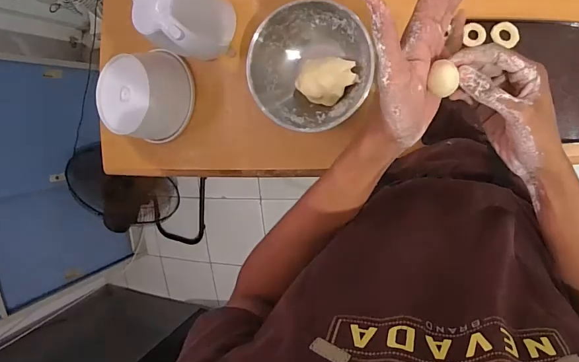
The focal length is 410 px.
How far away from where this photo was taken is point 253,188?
5.705ft

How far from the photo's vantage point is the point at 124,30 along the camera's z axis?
0.937m

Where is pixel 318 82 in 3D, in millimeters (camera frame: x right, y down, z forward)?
(52, -188, 765)

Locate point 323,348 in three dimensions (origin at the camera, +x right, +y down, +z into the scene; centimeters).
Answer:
(1.5, 10.5, 24.0)

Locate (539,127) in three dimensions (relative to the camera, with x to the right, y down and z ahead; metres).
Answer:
(0.204, -0.040, 0.288)

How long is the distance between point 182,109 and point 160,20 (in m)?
0.257

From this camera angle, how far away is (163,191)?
183.1cm

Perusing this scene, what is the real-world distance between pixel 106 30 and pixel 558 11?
42.55 inches

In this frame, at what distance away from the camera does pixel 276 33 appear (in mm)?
745

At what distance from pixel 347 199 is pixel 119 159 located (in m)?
0.803

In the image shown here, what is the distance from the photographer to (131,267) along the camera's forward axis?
1.857 metres

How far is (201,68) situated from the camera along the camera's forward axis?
0.877m

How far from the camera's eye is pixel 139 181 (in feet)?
5.453

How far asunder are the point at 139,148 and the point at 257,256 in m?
0.669

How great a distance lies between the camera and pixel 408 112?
282 millimetres

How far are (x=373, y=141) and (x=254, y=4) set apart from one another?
0.614m

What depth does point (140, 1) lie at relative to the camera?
0.679 m

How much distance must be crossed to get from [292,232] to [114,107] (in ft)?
2.003
